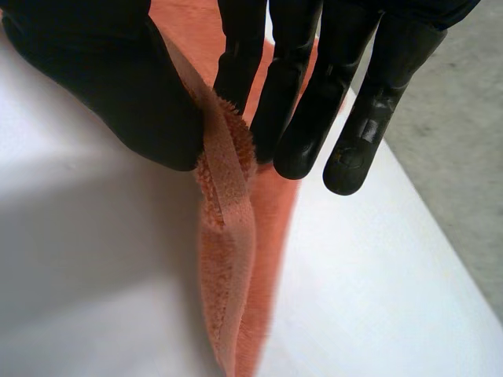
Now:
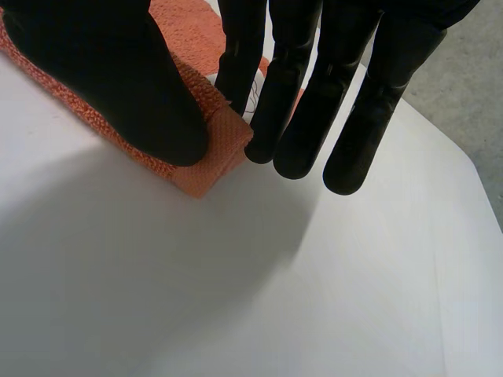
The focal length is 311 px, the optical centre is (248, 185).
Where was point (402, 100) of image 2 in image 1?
[464, 269]
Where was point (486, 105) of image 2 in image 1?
out of view
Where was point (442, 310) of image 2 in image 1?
out of view
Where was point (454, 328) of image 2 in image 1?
out of view
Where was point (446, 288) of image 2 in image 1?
out of view
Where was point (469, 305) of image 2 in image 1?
out of view
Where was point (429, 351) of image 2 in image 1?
out of view
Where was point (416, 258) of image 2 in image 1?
out of view
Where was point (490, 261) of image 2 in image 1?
out of view
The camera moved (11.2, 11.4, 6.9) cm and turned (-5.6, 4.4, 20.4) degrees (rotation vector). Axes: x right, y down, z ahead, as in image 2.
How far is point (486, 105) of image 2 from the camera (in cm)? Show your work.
In image 1: out of view, so can't triangulate
Depth ≈ 53.1 cm
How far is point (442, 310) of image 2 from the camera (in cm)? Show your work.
In image 1: out of view, so can't triangulate
Depth ≈ 18.9 cm
